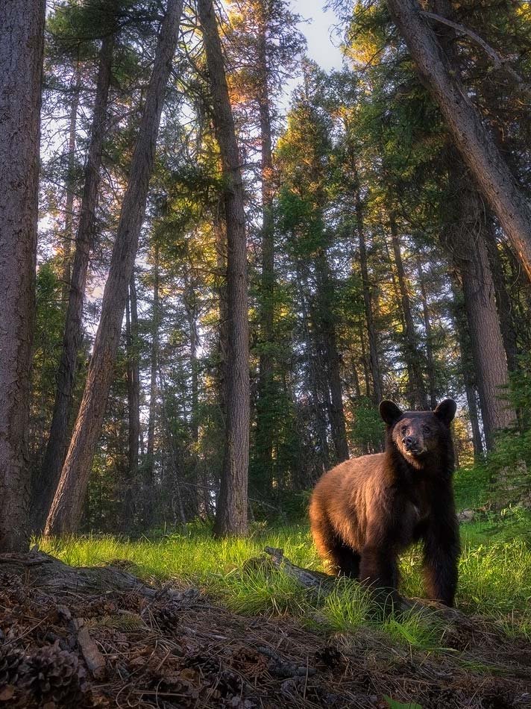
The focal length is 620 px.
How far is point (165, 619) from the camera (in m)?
3.51
